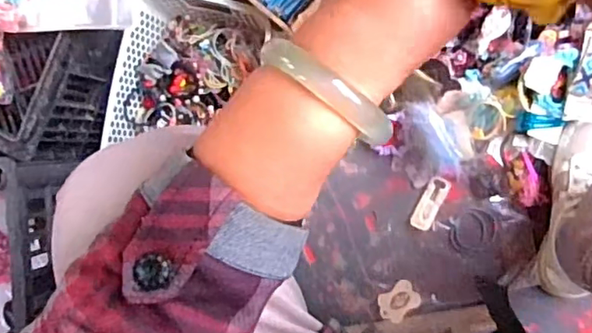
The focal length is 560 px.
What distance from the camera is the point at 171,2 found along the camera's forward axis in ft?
2.585

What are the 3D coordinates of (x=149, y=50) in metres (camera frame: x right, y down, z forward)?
(-0.206, -0.164, 0.786)

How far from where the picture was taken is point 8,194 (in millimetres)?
582

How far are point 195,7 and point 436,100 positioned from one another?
350mm

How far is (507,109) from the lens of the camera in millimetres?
723

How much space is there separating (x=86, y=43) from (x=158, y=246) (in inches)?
20.25

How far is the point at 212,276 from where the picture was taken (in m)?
0.267

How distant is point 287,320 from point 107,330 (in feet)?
0.549

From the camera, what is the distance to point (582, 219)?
62.7 centimetres

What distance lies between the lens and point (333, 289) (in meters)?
0.810

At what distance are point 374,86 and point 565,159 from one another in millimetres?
550

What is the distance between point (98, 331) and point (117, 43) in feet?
1.781

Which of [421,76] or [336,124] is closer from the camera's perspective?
[336,124]

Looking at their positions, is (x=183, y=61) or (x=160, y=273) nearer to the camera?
(x=160, y=273)

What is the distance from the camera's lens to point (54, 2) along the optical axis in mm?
663

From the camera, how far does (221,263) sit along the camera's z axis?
0.875 feet

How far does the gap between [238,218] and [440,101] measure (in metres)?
0.540

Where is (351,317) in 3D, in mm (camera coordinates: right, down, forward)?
(80, 217, 806)

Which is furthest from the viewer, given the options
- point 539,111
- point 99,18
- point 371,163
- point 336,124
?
point 371,163

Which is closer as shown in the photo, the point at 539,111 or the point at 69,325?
the point at 69,325

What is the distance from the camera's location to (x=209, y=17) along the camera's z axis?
0.786 meters

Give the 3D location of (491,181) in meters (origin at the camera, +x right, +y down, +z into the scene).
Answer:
(0.260, 0.020, 0.748)

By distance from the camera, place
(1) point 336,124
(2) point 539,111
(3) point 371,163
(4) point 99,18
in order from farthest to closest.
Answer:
(3) point 371,163 → (2) point 539,111 → (4) point 99,18 → (1) point 336,124
